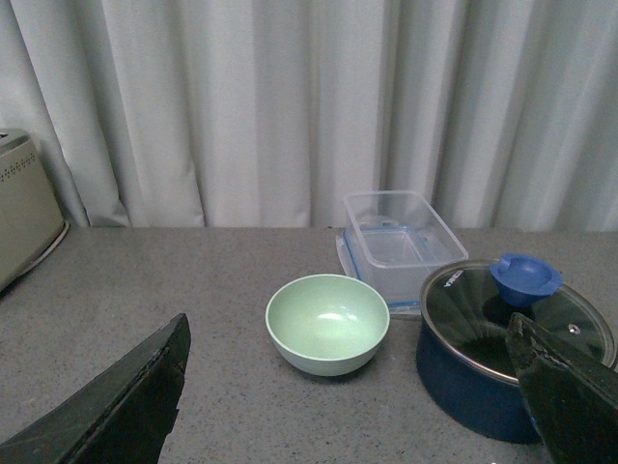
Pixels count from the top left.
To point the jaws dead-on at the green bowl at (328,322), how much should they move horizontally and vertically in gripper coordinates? Right 15 mm, then down 258 mm.
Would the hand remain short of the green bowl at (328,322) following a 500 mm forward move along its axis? Nope.
